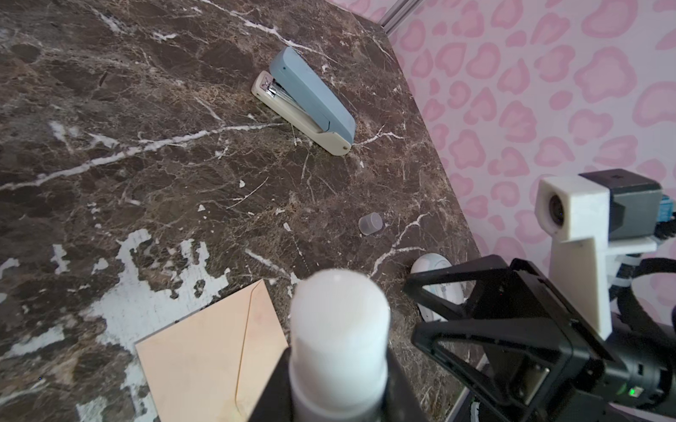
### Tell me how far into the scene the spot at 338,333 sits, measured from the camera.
6.2 centimeters

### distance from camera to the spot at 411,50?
73.7 centimeters

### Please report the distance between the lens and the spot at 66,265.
20.3 centimeters

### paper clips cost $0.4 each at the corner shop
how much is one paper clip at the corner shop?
$0.4 each

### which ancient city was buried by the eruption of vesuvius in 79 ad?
pompeii

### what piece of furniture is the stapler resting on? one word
table

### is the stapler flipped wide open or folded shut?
the stapler is folded shut.

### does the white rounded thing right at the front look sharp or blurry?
it looks blurry and out of focus.

